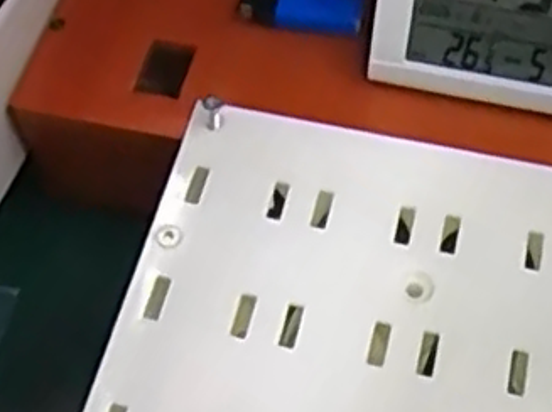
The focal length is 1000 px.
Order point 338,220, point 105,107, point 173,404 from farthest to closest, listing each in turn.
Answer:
point 105,107, point 338,220, point 173,404

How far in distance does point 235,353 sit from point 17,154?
0.21 m

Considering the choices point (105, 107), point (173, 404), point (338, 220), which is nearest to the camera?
point (173, 404)

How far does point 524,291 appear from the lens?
31.2 centimetres

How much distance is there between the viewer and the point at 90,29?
1.556 feet

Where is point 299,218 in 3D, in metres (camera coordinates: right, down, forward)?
(0.008, 0.004, 0.329)

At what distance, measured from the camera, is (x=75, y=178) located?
0.51 metres

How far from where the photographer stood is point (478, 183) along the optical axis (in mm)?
332

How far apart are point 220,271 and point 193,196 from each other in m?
0.03

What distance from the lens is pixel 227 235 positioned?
32.7cm

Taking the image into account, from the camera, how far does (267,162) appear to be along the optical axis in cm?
34.0

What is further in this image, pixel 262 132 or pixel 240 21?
pixel 240 21

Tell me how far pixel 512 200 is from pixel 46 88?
0.23m

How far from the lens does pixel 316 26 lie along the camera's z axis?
0.47 m

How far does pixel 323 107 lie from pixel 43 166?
14.5 cm

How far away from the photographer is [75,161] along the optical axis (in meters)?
0.50

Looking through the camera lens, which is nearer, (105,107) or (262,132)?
(262,132)

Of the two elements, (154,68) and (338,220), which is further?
(154,68)

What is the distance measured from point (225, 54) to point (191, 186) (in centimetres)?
14.3

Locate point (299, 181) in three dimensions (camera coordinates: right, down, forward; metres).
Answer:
(0.008, -0.008, 0.335)

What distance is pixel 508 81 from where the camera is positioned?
0.42 metres

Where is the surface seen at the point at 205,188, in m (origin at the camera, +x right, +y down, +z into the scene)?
(-0.023, -0.006, 0.335)

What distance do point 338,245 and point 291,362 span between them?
43 mm
